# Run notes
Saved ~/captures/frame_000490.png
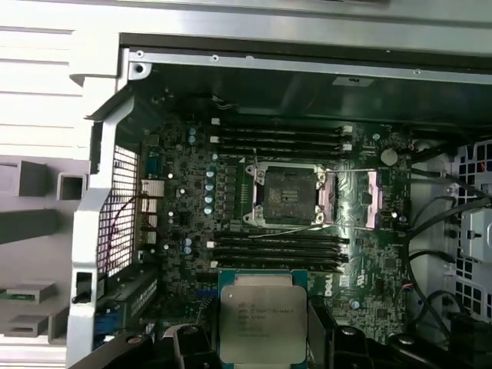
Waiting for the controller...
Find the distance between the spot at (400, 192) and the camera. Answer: About 36 cm
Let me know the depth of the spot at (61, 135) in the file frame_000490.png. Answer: About 36 cm
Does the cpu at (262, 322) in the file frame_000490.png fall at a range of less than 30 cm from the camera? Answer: Yes
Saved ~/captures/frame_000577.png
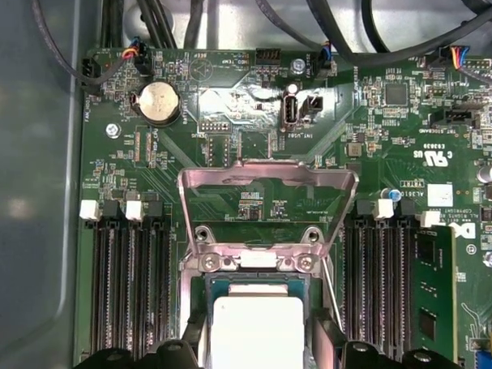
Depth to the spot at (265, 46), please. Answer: About 18 cm
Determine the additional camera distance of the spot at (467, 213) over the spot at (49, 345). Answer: About 3 cm
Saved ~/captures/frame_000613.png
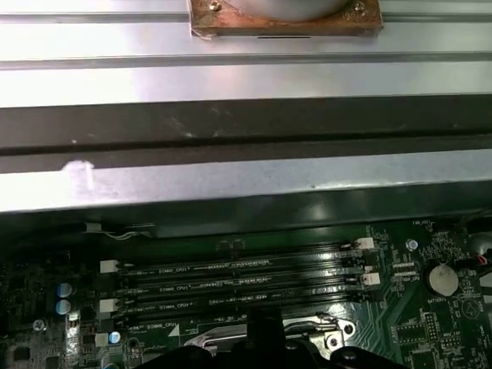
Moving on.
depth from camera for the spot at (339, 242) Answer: About 21 cm
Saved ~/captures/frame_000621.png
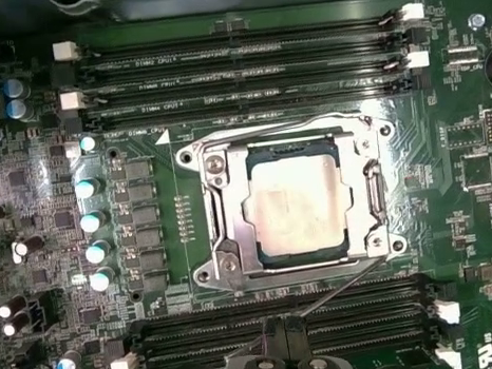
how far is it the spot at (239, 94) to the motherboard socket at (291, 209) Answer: About 6 cm
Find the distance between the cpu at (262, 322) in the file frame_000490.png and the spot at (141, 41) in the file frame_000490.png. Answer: About 19 cm
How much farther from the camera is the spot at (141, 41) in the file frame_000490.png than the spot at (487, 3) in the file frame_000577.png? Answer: 4 cm
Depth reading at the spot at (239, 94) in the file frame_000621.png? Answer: About 19 cm
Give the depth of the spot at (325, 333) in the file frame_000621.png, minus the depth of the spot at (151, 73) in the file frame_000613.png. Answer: -5 cm
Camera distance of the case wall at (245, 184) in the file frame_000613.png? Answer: About 6 cm
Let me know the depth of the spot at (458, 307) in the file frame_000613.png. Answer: About 21 cm
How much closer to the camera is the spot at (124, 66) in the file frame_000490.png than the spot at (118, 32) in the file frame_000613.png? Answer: 6 cm
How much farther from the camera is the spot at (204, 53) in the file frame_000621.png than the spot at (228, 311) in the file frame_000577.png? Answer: 4 cm
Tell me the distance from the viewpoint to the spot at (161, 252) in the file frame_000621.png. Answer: About 19 cm
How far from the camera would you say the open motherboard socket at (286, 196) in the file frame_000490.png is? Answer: About 35 cm
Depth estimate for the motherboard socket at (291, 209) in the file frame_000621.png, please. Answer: About 19 cm
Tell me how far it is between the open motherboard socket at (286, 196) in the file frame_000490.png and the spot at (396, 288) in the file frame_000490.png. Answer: About 17 cm
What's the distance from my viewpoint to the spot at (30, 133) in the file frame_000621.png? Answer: About 19 cm
